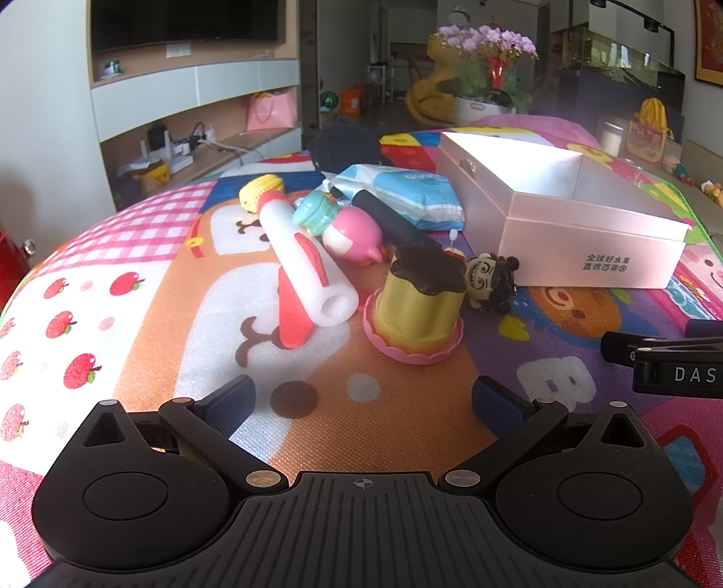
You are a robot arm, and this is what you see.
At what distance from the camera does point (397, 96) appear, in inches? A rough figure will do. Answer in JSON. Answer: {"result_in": 186}
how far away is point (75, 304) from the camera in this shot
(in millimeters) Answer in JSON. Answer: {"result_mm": 199}
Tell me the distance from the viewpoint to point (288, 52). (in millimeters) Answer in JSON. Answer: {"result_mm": 1863}
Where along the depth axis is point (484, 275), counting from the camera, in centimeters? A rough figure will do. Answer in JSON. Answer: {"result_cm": 19}
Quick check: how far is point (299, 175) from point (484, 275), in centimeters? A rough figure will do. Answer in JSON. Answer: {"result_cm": 29}
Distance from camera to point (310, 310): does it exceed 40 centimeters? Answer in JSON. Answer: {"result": false}
